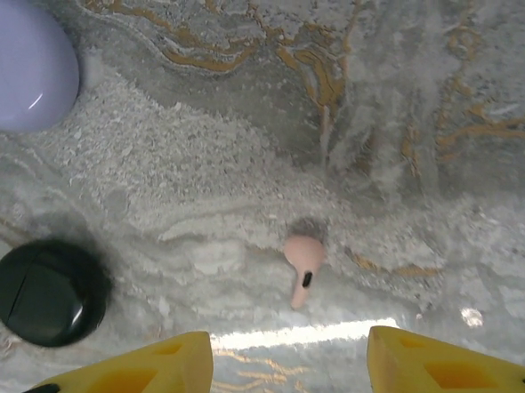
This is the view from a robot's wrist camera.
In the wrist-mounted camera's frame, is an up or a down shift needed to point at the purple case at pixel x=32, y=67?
up
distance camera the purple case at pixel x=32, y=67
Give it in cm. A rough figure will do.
12 centimeters
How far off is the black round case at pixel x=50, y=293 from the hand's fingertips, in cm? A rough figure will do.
11 centimeters
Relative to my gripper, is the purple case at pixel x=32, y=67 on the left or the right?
left
